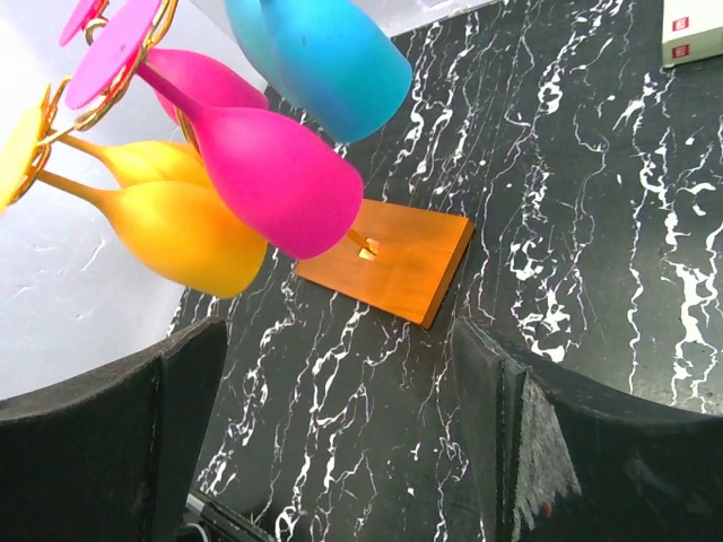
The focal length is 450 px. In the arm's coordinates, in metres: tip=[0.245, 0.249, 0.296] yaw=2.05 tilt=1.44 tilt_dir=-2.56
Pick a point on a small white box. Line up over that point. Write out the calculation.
Small white box: pixel (691, 22)
Spot straight below the gripper: (562, 436)
Gap right in the picture ≈ 0.190 m
Gap up in the picture ≈ 0.313 m
Picture right, in the arm's axes = (cos(yaw), sin(yaw)) = (cos(2.05), sin(2.05)) = (-0.461, 0.887)
Picture up, in the arm's axes = (-sin(yaw), cos(yaw)) = (-0.887, -0.461)
Move = gap right × picture right + gap up × picture up = 0.190 × (-0.461, 0.887) + 0.313 × (-0.887, -0.461) = (-0.365, 0.024) m
New position = tip + move = (0.245, 0.249) + (-0.365, 0.024) = (-0.120, 0.273) m
Distance to move = √((-0.365)² + 0.024²) = 0.366 m
Lined up before moving (within 0.02 m)? 0.366 ≥ 0.02, so no
